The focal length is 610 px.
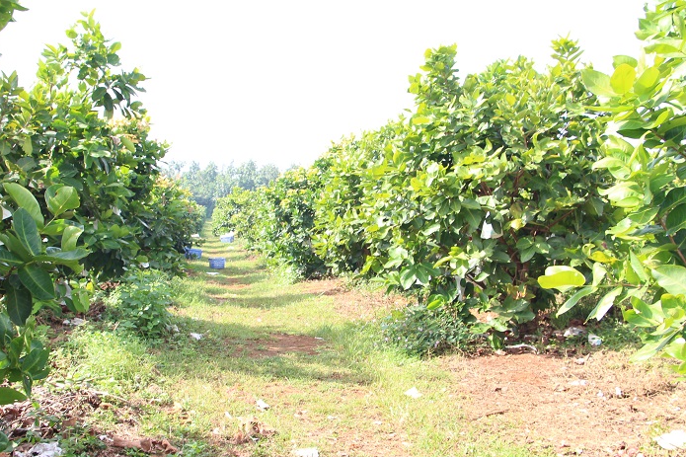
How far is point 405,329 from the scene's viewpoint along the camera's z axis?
6579 millimetres

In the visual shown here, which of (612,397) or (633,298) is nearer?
(633,298)

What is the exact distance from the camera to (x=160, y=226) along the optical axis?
29.3 ft

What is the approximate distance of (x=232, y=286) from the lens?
47.2 ft

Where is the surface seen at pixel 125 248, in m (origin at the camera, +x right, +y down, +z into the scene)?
(-2.28, 0.21, 6.23)

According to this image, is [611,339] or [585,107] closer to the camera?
[585,107]

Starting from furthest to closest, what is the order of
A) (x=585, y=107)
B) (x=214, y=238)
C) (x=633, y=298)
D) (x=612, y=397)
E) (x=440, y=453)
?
(x=214, y=238) > (x=612, y=397) > (x=440, y=453) > (x=585, y=107) > (x=633, y=298)

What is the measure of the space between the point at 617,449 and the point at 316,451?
5.98ft

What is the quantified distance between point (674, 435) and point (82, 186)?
5.00m

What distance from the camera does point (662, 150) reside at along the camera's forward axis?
7.58 feet

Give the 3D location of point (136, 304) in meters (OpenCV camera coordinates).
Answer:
(-2.35, 0.87, 6.75)

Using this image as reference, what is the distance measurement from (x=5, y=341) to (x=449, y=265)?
15.6 ft

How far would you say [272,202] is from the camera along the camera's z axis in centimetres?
1838

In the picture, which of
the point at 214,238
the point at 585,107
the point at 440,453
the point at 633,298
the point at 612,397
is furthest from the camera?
the point at 214,238

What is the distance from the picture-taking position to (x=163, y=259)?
28.7 ft

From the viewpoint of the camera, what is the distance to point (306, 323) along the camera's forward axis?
871 cm

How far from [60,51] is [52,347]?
9.66ft

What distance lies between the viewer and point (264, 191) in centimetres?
1976

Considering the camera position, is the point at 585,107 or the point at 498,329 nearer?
the point at 585,107

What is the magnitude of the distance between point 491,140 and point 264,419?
11.2 feet

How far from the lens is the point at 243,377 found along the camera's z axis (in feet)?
18.2

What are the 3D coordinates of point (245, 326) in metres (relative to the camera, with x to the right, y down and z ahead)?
(-1.37, 1.37, 8.39)

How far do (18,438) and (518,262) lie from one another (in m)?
4.65
